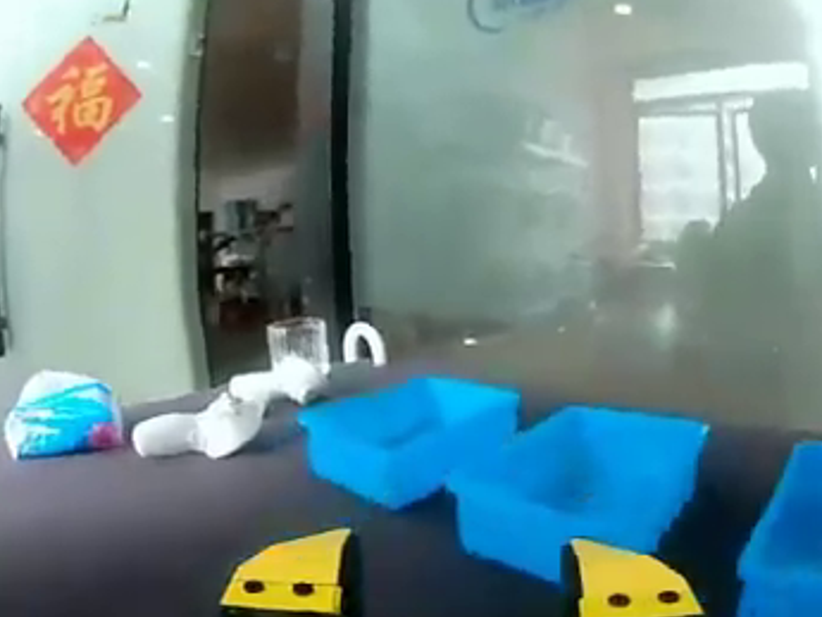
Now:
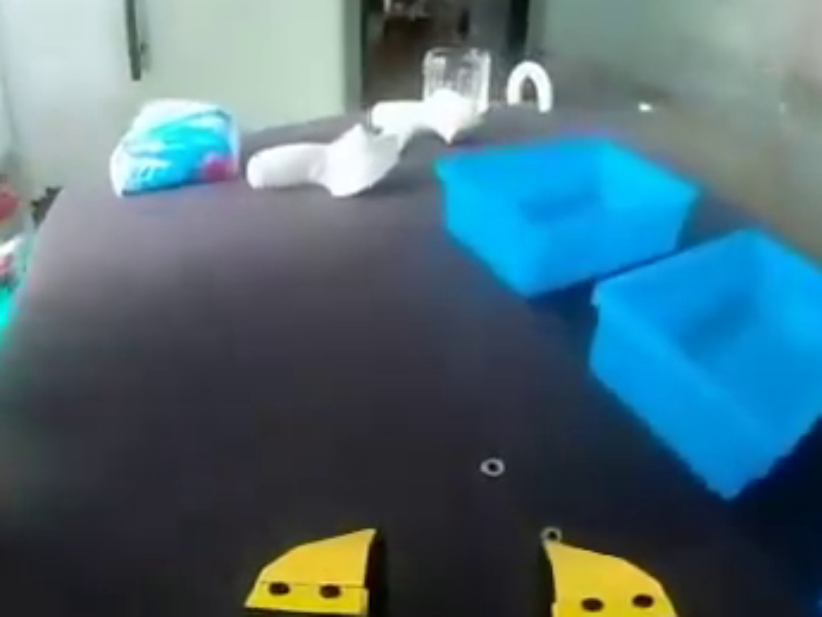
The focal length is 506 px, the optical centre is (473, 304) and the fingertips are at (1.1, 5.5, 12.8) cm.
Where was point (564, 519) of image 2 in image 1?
out of view
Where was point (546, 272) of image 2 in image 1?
[407, 486]
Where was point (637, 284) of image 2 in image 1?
[487, 465]
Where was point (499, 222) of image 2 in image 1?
[359, 453]
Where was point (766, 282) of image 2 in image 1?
[595, 438]
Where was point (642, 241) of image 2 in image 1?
[484, 440]
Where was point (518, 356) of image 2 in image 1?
[400, 551]
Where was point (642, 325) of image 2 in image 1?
[500, 494]
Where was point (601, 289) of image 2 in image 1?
[454, 476]
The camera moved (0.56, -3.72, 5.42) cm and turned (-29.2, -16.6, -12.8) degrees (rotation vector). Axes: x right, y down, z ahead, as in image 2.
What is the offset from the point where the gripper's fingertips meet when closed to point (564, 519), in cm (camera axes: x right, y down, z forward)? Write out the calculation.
Same point in image 1: out of view, so can't triangulate
Depth by eye ≈ 19.5 cm
Right of the camera ≈ 3.8 cm
Down from the camera ≈ 9.0 cm
From the fingertips = (right, down, depth) - fingertips = (3.8, 9.0, 19.5) - (1.1, 5.5, 12.8) = (2.7, 3.5, 6.7) cm
Between the fingers? no
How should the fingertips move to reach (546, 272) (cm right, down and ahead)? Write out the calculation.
Same point in image 1: (407, 486)
Lens distortion: too large to triangulate
Depth by eye ≈ 30.7 cm
Right of the camera = (x - centre x) × depth / focal length = (546 - 473) × 30.7 / 506 = 4.4 cm
Down from the camera = (y - centre y) × depth / focal length = (272 - 304) × 30.7 / 506 = -1.9 cm
From the fingertips = (right, down, depth) - fingertips = (4.4, -1.9, 30.7) - (1.1, 5.5, 12.8) = (3.3, -7.4, 17.9) cm
Between the fingers? no
